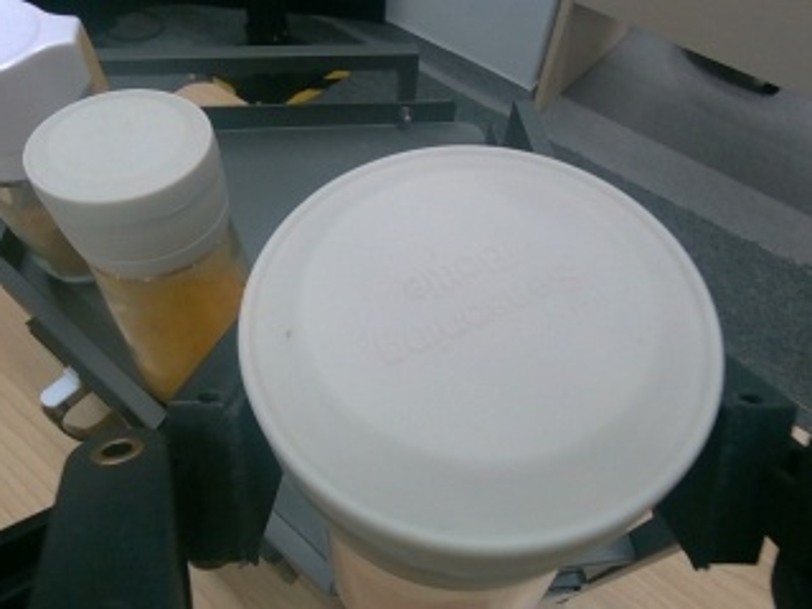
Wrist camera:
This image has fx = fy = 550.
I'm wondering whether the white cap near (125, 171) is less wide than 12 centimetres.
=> yes
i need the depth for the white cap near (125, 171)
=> It's about 16.3 centimetres away.
